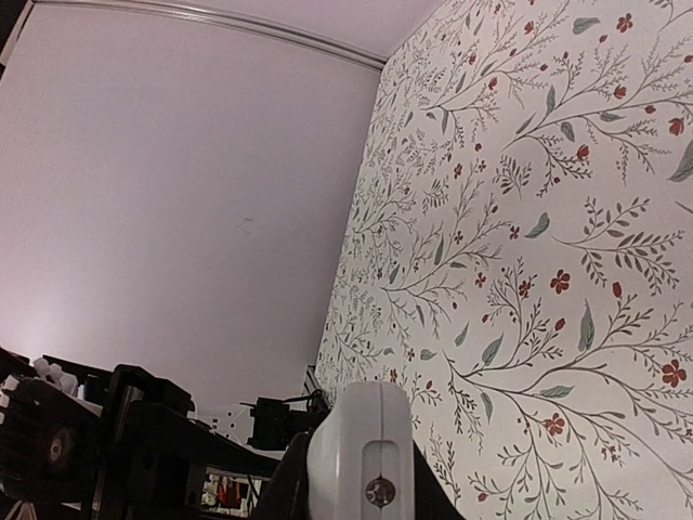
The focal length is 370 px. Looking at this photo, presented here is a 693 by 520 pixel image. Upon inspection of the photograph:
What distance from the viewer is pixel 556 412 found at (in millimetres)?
199

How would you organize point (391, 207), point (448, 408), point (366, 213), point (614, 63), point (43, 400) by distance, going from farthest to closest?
point (366, 213) → point (391, 207) → point (448, 408) → point (614, 63) → point (43, 400)

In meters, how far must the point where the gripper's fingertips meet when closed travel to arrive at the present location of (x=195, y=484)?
0.124

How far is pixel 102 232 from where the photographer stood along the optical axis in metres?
0.668

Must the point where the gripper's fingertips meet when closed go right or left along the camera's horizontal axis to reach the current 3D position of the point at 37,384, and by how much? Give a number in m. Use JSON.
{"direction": "left", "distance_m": 0.084}

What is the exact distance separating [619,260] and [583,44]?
0.178 meters

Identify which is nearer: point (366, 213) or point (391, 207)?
point (391, 207)

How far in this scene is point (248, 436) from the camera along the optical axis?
1.700 feet

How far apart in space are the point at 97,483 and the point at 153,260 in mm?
672

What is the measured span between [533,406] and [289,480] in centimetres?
21.2

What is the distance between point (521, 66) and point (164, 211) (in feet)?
2.275

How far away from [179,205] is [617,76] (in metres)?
0.756

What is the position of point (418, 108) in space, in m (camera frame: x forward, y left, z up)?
(0.525, -0.106, 0.227)

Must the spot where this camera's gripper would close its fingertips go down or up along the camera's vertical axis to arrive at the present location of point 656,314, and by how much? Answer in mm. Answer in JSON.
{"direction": "up", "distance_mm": 23}

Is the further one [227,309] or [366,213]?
[227,309]

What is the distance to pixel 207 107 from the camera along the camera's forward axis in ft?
2.343

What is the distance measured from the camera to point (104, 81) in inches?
25.05

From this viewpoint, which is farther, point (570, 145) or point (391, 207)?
point (391, 207)

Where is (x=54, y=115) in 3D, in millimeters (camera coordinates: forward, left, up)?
(606, 661, 322)

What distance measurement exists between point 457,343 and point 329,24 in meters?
0.704

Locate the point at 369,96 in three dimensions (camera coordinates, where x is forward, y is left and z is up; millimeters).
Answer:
(814, -50, 380)

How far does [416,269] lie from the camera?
436 mm

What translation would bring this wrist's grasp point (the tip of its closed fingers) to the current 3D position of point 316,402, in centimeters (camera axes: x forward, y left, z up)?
(57.4, 6.1, -22.0)

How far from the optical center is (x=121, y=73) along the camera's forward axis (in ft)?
2.123

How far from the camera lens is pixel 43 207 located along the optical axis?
0.619 m

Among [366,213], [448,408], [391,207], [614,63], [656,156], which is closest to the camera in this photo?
[656,156]

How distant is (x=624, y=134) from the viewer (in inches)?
7.26
